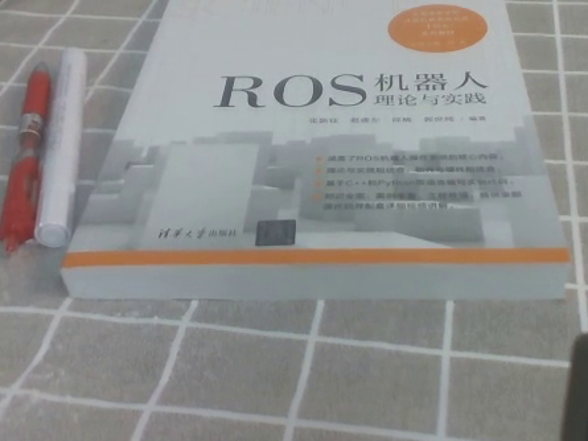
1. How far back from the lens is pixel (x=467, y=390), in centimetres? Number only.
26.3
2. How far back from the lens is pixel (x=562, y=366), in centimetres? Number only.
26.7
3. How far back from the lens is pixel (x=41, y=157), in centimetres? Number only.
37.1
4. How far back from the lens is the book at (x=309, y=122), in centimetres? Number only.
36.0
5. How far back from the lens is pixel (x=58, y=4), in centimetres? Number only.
51.1
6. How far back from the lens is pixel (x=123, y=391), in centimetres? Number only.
27.4
